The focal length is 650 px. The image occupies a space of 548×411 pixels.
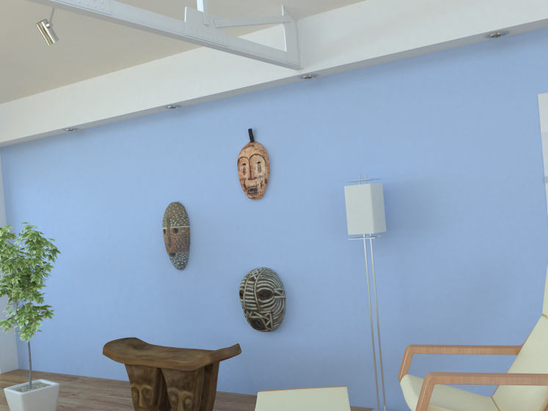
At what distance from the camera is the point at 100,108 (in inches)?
207

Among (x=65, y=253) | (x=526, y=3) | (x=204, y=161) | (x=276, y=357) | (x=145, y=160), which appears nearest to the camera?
(x=526, y=3)

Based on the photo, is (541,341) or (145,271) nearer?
(541,341)

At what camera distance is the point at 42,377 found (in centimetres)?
586

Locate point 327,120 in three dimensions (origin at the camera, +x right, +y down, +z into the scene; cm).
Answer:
(35, -56, 435)

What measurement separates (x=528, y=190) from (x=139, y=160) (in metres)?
3.02

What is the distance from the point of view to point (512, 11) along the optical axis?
350 cm

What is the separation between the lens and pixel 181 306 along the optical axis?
5.12 meters

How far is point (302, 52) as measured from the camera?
4199 mm

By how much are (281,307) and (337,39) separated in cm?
184

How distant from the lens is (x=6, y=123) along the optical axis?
19.5 feet

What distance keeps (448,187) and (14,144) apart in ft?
14.0

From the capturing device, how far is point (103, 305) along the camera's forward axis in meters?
5.61

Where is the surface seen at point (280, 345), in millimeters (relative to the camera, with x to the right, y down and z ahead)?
(49, 996, 4612)

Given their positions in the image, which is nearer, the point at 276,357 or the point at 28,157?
the point at 276,357

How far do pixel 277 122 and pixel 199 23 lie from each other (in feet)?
4.30

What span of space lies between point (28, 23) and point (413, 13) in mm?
2700

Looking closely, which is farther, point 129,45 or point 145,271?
point 145,271

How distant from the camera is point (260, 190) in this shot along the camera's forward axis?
182 inches

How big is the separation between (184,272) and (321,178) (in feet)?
4.67

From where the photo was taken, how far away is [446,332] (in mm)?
3950

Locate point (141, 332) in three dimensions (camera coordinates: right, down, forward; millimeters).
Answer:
(-1103, 1057, 5369)

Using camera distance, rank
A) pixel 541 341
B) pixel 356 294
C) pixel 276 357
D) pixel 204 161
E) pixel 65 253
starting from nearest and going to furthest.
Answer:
pixel 541 341, pixel 356 294, pixel 276 357, pixel 204 161, pixel 65 253
